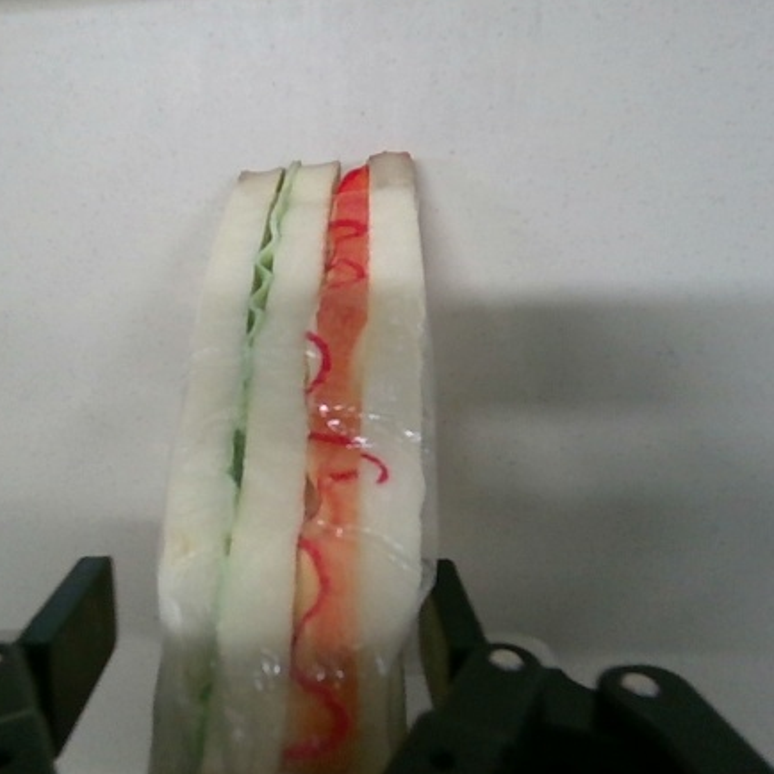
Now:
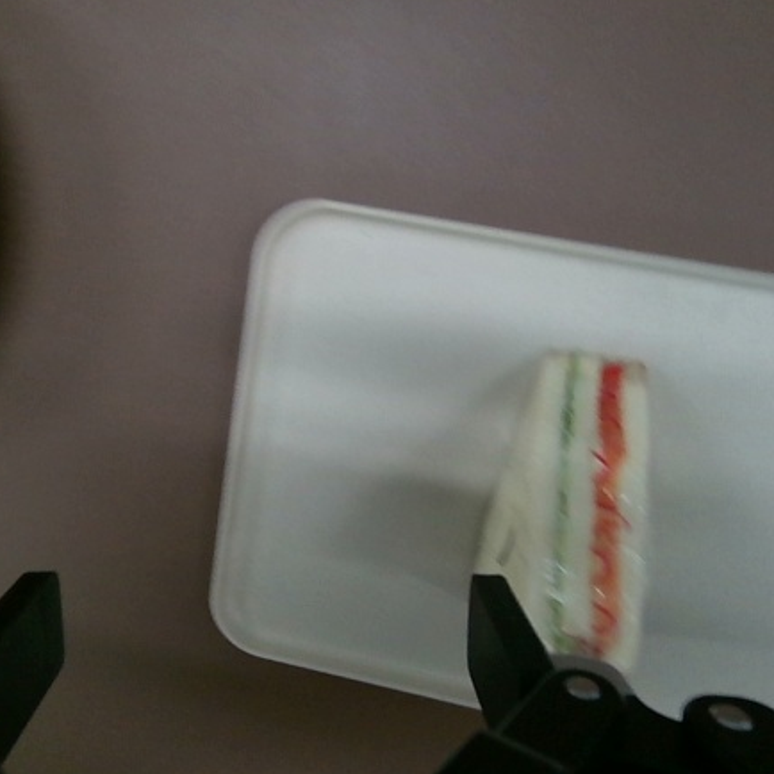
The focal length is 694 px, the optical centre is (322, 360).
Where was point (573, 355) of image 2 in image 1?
[283, 172]
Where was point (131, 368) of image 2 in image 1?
out of view
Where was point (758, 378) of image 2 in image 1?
[634, 135]
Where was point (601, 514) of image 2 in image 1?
[320, 459]
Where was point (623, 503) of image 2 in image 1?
[366, 427]
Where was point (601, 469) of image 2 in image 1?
[321, 366]
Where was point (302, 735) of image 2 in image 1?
out of view
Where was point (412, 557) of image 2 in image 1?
[136, 599]
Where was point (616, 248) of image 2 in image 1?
out of view
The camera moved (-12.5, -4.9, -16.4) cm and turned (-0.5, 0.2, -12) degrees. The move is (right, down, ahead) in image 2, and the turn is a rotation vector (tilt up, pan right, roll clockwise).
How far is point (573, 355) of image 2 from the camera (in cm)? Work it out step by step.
In image 1: (283, 172)
Lens distortion: small
With the camera's turn undone = (283, 172) rotated by (0.5, -0.2, 12) degrees = (321, 161)
Parallax in x = 321 − 573 = -252 px
Pixels from centre = 321 − 322 = -1 px
Depth = (focal length × move right − pixels from centre × move ahead) ÷ parallax = (694 × (-12.5) − (-1) × (-16.4)) ÷ (-252) = (-8675 − 16.4) ÷ (-252) = -8691.4 ÷ (-252) = 34.5 cm
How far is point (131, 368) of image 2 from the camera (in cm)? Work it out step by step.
In image 1: out of view, so can't triangulate
Depth ≈ 38.7 cm
